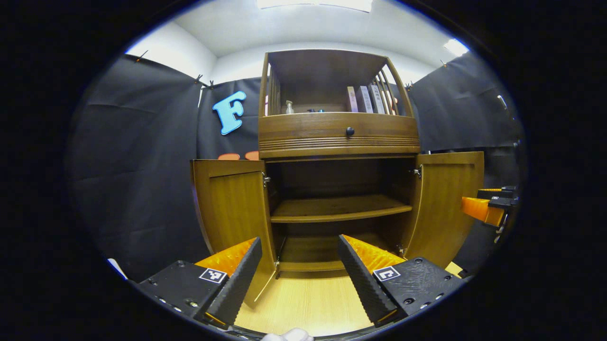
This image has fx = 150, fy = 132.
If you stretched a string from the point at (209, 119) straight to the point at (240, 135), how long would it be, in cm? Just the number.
29.8
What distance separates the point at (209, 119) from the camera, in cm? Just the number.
86.4
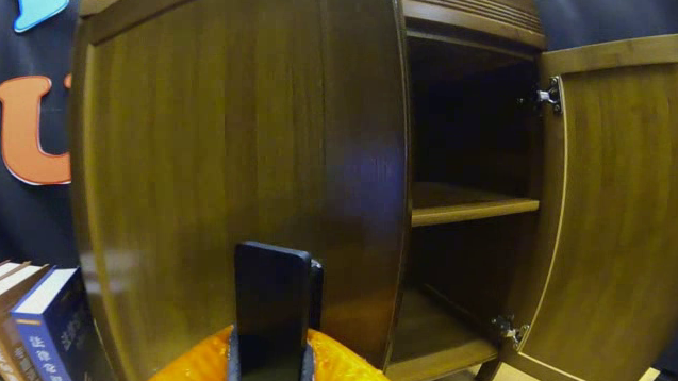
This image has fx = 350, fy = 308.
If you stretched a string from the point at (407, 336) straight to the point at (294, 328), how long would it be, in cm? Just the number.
49.7
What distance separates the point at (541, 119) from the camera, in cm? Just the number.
38.5
